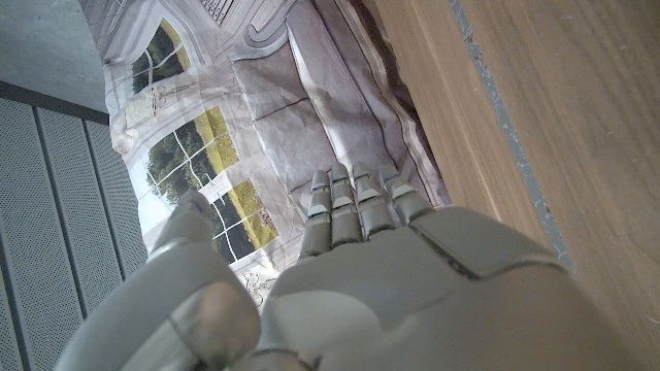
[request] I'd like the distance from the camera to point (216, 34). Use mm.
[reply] 636 mm
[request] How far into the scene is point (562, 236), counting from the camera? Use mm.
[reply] 237 mm
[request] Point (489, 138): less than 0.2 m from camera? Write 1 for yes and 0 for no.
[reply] 0
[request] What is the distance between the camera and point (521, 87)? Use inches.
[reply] 8.9 in
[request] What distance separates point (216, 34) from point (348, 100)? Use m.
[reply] 0.418 m
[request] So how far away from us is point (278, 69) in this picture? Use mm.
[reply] 593 mm
